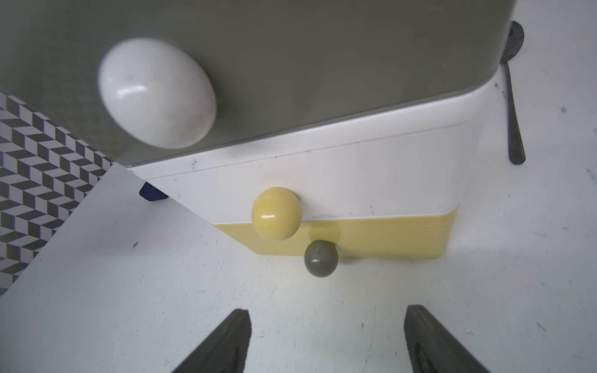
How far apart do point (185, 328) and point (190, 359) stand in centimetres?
20.8

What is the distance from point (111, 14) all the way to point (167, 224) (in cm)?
33.4

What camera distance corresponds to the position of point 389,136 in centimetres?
8.2

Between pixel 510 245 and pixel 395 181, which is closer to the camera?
pixel 395 181

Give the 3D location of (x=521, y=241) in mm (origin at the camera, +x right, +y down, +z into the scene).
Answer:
(162, 33, 163)

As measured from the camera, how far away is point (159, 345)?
226 mm

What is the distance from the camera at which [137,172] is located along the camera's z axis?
130mm

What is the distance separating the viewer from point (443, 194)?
0.10 meters

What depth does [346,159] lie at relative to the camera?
0.311 ft

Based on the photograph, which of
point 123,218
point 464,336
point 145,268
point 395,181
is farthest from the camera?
point 123,218

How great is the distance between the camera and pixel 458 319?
0.496 feet

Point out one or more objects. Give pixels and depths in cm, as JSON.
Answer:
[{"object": "grey knob", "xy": [321, 258], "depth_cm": 16.1}, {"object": "yellow knob", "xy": [275, 213], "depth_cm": 11.2}, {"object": "white knob", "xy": [156, 94], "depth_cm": 5.7}]

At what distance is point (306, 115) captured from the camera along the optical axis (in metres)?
0.08

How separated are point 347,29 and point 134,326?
353 millimetres

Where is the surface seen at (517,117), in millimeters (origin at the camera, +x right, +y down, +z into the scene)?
(214, -78, 220)

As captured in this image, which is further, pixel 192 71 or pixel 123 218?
pixel 123 218

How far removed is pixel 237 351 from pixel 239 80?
0.314ft

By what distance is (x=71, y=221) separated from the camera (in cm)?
46.3
